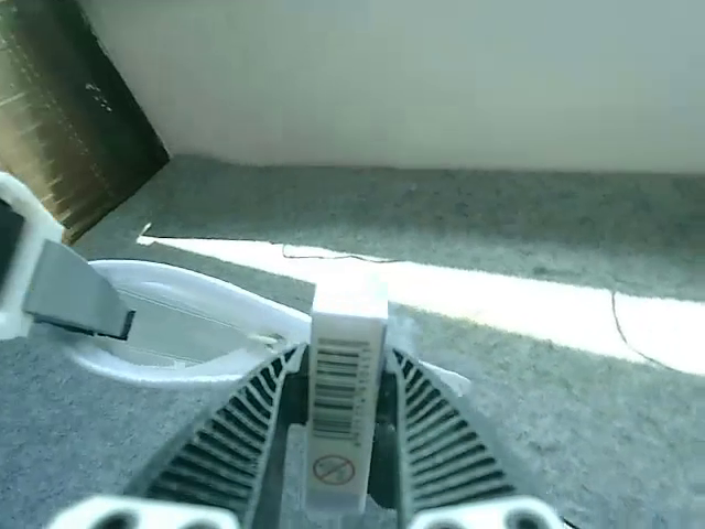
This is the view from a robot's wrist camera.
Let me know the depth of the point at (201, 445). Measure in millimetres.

88 millimetres or so.

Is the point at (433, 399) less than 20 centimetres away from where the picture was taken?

yes

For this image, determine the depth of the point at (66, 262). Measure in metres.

Looks like 0.171 metres.

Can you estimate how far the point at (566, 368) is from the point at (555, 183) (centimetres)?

Approximately 20.8 centimetres.

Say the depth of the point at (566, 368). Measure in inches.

Approximately 12.6 inches.

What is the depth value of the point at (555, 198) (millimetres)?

Depth: 447 millimetres.

